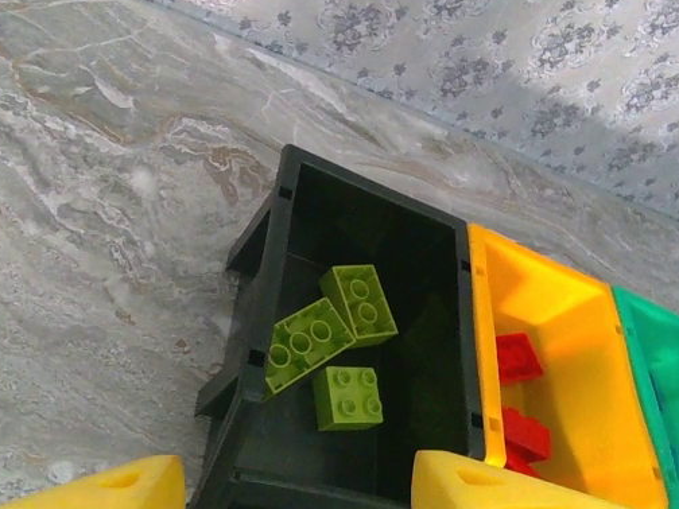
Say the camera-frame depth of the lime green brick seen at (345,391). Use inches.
About 11.5 in
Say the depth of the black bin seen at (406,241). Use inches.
About 12.7 in
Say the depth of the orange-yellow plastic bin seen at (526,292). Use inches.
About 13.8 in
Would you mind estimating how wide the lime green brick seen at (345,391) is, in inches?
About 1.4 in
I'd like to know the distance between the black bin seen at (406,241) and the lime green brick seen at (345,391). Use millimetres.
About 98 mm
